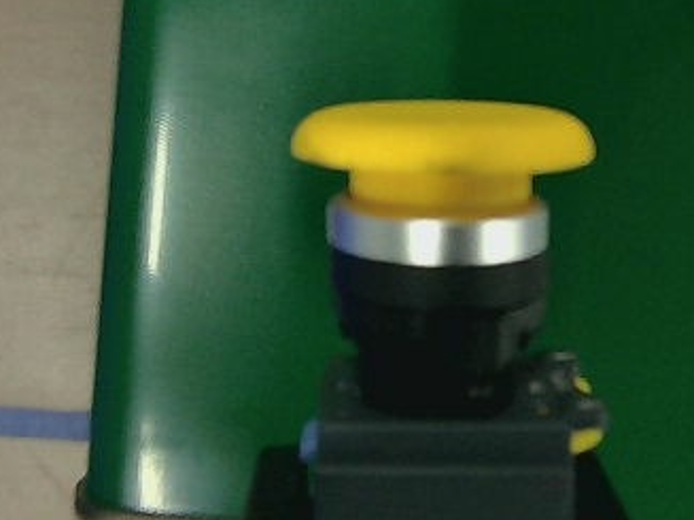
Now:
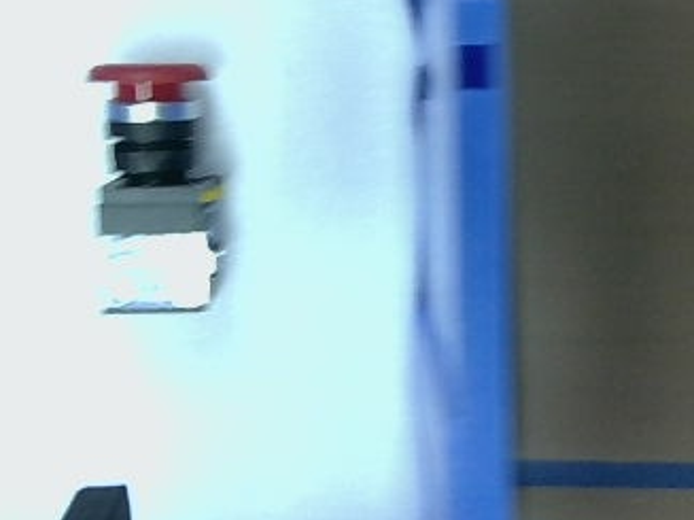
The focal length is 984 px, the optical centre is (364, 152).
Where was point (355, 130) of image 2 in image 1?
out of view
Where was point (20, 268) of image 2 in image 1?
out of view
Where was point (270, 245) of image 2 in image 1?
out of view
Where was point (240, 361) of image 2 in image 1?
out of view
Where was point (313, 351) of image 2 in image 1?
out of view
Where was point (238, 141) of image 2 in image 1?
out of view
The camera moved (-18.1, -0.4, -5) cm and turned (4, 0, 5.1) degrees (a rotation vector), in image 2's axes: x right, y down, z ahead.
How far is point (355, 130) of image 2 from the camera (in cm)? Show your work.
Match in image 1: out of view, so can't triangulate
Depth ≈ 32.7 cm
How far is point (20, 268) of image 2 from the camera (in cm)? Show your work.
Match in image 1: out of view, so can't triangulate
Depth ≈ 33.3 cm
